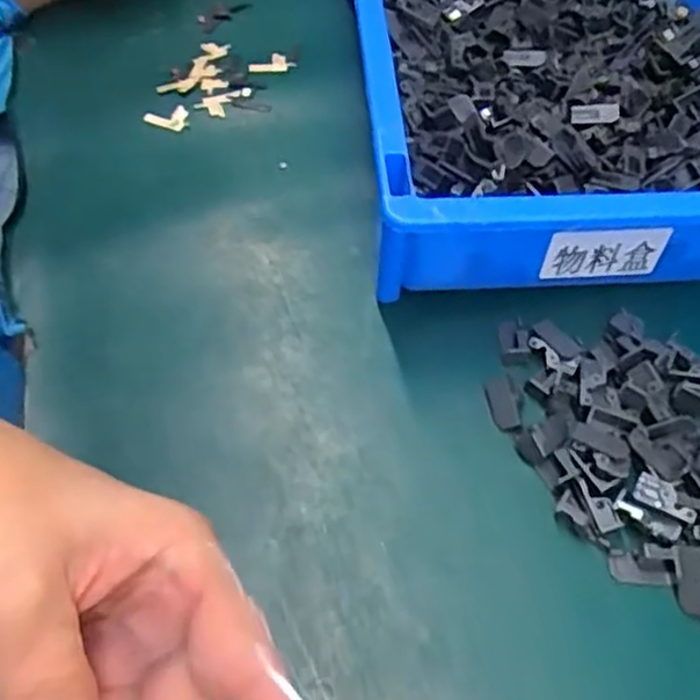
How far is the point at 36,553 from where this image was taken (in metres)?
0.185

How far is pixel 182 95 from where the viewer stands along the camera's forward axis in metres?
0.425

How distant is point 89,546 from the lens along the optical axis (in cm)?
19.3

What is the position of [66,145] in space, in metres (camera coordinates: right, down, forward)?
(-0.150, -0.109, 0.410)

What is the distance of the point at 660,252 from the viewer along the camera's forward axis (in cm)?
32.5

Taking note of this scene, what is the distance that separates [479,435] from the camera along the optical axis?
0.310 meters

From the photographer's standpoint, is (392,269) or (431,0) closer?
(392,269)

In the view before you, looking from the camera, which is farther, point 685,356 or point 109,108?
point 109,108

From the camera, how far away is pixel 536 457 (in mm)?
301

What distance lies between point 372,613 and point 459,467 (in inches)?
2.47

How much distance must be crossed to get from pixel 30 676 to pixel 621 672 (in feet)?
0.593

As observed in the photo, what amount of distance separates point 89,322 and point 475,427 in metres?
0.172

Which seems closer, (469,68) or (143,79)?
(469,68)

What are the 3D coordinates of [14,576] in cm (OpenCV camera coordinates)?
(-7.2, 4.8, 17.8)

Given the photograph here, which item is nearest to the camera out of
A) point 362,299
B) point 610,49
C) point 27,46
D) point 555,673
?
point 555,673

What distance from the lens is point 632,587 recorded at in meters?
0.276

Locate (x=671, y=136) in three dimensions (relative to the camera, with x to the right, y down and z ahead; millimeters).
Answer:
(145, -97, 344)

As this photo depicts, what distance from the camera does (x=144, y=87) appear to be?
0.431 metres

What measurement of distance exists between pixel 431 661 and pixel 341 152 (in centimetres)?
25.1

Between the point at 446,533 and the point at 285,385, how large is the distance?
0.087 metres

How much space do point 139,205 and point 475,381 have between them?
193 mm

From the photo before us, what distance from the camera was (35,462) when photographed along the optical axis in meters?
0.207

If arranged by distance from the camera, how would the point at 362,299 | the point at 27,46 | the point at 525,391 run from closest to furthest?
the point at 525,391, the point at 362,299, the point at 27,46
